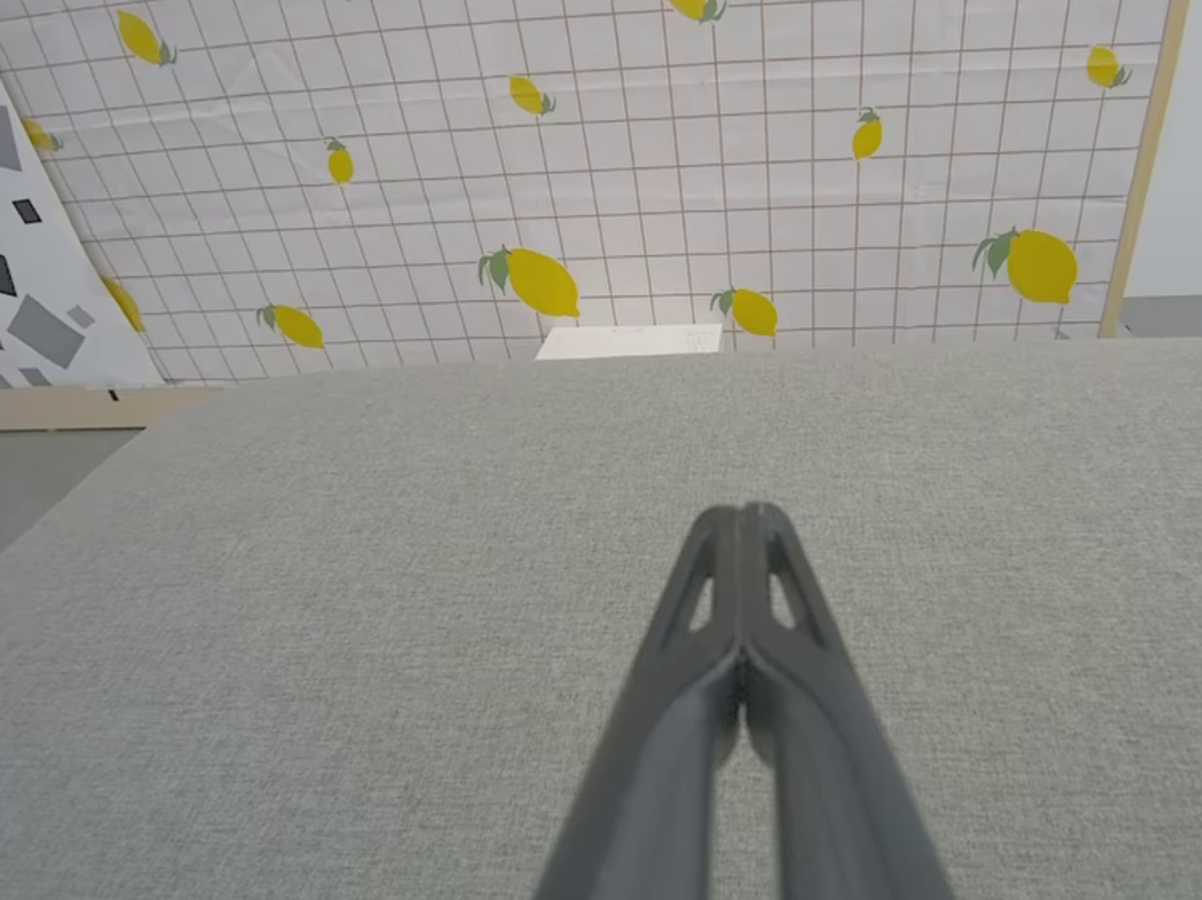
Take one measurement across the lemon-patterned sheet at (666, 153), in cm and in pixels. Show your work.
Physical size: about 127.4 cm
Endpoints: (40, 153), (1138, 153)
Size in the image = 1138 - 40 = 1098 px
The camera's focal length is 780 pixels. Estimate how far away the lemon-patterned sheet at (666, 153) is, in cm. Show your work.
Depth = focal length * physical size / size in the image = 780 * 127.4 / 1098 = 90.5 cm
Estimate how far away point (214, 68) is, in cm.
84.3
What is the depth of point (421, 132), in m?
0.87
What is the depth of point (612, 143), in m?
0.86
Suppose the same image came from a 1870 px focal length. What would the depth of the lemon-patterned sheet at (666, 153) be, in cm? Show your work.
Depth = focal length * physical size / size in the image = 1870 * 127.4 / 1098 = 217.0 cm
